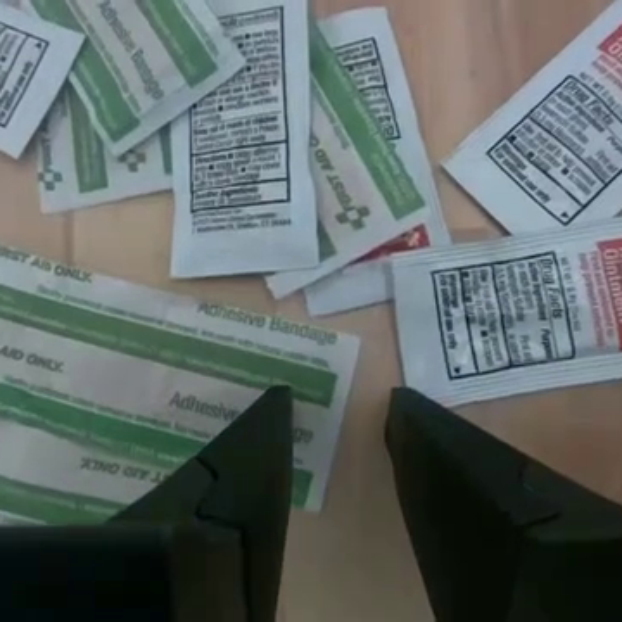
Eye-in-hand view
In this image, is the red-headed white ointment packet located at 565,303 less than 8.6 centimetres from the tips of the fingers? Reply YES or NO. YES
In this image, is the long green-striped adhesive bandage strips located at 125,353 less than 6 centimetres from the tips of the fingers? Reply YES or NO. YES
